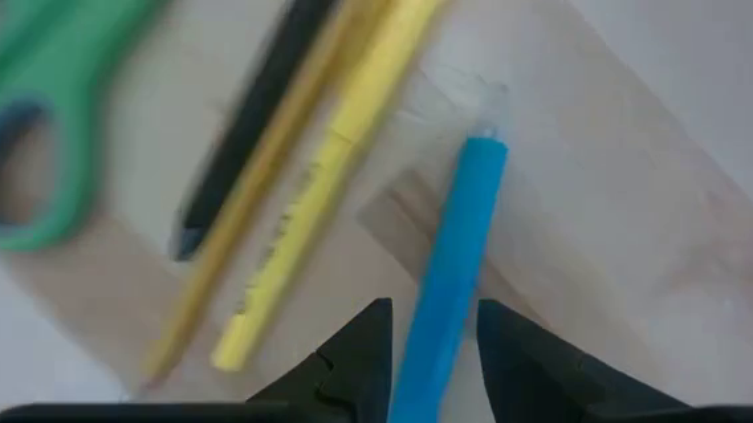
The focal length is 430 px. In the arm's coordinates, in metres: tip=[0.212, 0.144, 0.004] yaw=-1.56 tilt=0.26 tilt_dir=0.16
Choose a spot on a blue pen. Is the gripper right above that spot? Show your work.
Blue pen: pixel (451, 277)
Spot straight below the gripper: (434, 305)
Offset right in the picture ~ 0.005 m
Offset up in the picture ~ 0.008 m
Picture right, in the arm's axes = (cos(yaw), sin(yaw)) = (cos(-1.56), sin(-1.56)) = (0.011, -1.000)
Picture up, in the arm's axes = (-sin(yaw), cos(yaw)) = (1.000, 0.011)
Move = offset right * picture right + offset up * picture up = 0.005 * (0.011, -1.000) + 0.008 * (1.000, 0.011) = (0.008, -0.005) m
New position = tip + move = (0.212, 0.144) + (0.008, -0.005) = (0.220, 0.139) m
Length of the move = sqrt(0.008**2 + (-0.005)**2) = 0.009 m
Lined up (within 0.02 m)? 0.009 < 0.02, so yes
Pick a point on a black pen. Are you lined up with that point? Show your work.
Black pen: pixel (275, 81)
Spot straight below the gripper: (434, 305)
Offset right in the picture ~ -0.045 m
Offset up in the picture ~ 0.062 m
Picture right, in the arm's axes = (cos(yaw), sin(yaw)) = (cos(-1.56), sin(-1.56)) = (0.011, -1.000)
Picture up, in the arm's axes = (-sin(yaw), cos(yaw)) = (1.000, 0.011)
Move = offset right * picture right + offset up * picture up = -0.045 * (0.011, -1.000) + 0.062 * (1.000, 0.011) = (0.062, 0.046) m
New position = tip + move = (0.212, 0.144) + (0.062, 0.046) = (0.274, 0.190) m
Length of the move = sqrt(0.062**2 + 0.046**2) = 0.077 m
Lined up (within 0.02 m)? 0.077 >= 0.02, so no
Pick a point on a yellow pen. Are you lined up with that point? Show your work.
Yellow pen: pixel (381, 70)
Spot straight below the gripper: (434, 305)
Offset right in the picture ~ -0.014 m
Offset up in the picture ~ 0.064 m
Picture right, in the arm's axes = (cos(yaw), sin(yaw)) = (cos(-1.56), sin(-1.56)) = (0.011, -1.000)
Picture up, in the arm's axes = (-sin(yaw), cos(yaw)) = (1.000, 0.011)
Move = offset right * picture right + offset up * picture up = -0.014 * (0.011, -1.000) + 0.064 * (1.000, 0.011) = (0.064, 0.015) m
New position = tip + move = (0.212, 0.144) + (0.064, 0.015) = (0.276, 0.159) m
Length of the move = sqrt(0.064**2 + 0.015**2) = 0.066 m
Lined up (within 0.02 m)? 0.066 >= 0.02, so no
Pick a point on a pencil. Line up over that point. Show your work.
Pencil: pixel (304, 94)
Spot straight below the gripper: (434, 305)
Offset right in the picture ~ -0.036 m
Offset up in the picture ~ 0.058 m
Picture right, in the arm's axes = (cos(yaw), sin(yaw)) = (cos(-1.56), sin(-1.56)) = (0.011, -1.000)
Picture up, in the arm's axes = (-sin(yaw), cos(yaw)) = (1.000, 0.011)
Move = offset right * picture right + offset up * picture up = -0.036 * (0.011, -1.000) + 0.058 * (1.000, 0.011) = (0.058, 0.037) m
New position = tip + move = (0.212, 0.144) + (0.058, 0.037) = (0.270, 0.181) m
Length of the move = sqrt(0.058**2 + 0.037**2) = 0.069 m
Lined up before moving (within 0.02 m)? 0.069 >= 0.02, so no
